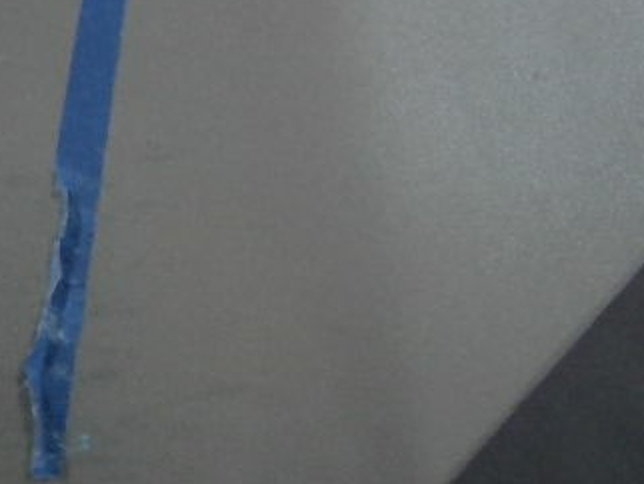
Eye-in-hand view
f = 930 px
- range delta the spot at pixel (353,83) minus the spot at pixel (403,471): 26 millimeters
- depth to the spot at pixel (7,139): 191 millimeters
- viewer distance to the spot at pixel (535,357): 185 millimeters
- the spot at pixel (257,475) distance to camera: 173 millimeters
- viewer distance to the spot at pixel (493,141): 200 millimeters
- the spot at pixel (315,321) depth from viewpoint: 183 millimeters
